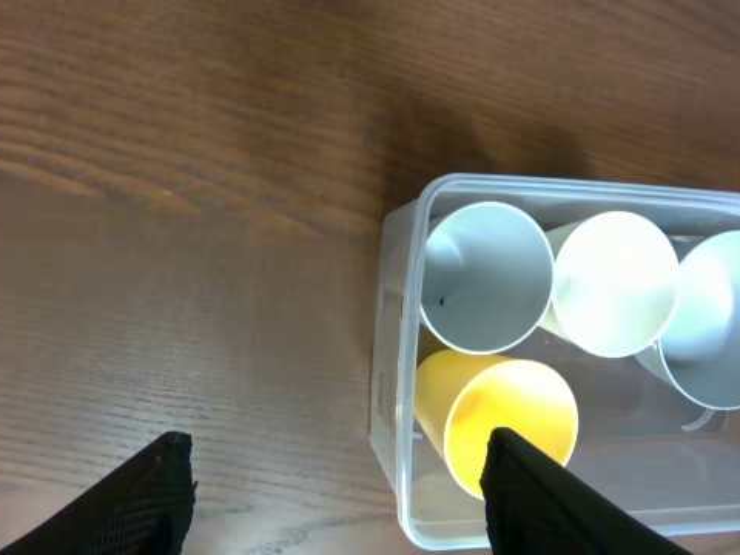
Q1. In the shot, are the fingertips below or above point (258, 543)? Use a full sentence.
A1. In the shot, the fingertips are above point (258, 543).

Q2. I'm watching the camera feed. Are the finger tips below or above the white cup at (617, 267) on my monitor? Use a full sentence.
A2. In the picture, the finger tips are below the white cup at (617, 267).

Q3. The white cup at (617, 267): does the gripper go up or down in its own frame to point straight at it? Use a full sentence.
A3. In gripper coordinates, the vertical direction toward the white cup at (617, 267) is down.

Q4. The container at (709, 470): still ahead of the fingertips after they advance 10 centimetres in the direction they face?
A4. yep

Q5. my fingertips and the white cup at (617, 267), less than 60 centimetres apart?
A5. yep

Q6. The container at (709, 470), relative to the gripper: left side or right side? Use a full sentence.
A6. To line up with the container at (709, 470), the gripper must shift right.

